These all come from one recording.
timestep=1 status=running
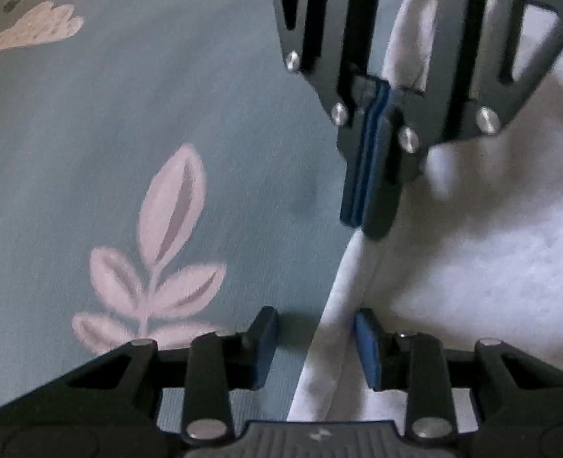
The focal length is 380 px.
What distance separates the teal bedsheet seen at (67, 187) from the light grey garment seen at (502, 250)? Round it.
~0.23 m

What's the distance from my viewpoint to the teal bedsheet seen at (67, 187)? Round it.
~0.20 m

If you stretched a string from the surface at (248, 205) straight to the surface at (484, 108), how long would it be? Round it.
~0.12 m

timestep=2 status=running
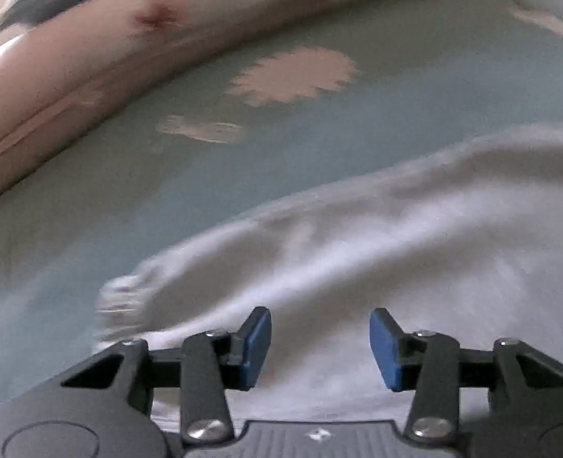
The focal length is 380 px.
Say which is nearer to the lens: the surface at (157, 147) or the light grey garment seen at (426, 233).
The light grey garment seen at (426, 233)

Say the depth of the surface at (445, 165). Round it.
~0.24 m

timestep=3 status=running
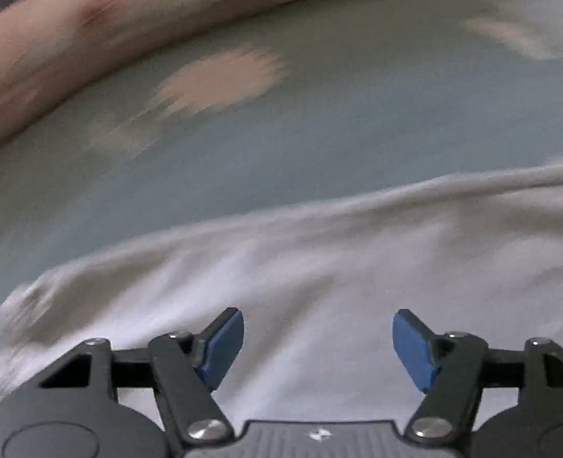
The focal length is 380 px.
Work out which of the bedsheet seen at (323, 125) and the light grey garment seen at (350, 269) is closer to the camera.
The light grey garment

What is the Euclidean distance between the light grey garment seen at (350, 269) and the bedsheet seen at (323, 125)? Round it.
~0.14 m

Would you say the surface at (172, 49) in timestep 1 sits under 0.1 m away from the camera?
No

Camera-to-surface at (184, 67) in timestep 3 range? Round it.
~0.42 m

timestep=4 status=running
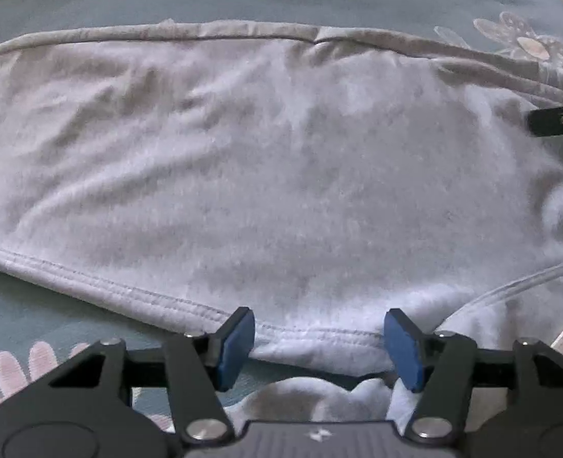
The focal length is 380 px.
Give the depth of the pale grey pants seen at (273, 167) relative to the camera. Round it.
~0.22 m

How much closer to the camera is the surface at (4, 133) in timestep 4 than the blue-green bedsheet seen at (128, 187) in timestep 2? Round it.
0.10 m

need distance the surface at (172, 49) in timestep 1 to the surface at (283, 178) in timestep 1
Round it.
~0.13 m

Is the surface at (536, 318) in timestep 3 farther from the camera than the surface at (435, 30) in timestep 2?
No

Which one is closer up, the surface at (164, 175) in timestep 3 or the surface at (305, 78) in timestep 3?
The surface at (164, 175) in timestep 3

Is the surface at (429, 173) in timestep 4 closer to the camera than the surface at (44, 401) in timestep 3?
No

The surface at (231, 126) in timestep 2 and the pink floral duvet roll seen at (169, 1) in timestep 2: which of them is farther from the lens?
The pink floral duvet roll seen at (169, 1) in timestep 2

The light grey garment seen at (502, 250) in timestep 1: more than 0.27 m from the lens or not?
No

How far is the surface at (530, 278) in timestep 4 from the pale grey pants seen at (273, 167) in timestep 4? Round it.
~0.17 m

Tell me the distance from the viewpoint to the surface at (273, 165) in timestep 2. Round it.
~0.29 m

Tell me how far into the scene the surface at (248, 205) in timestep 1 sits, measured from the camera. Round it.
~0.18 m

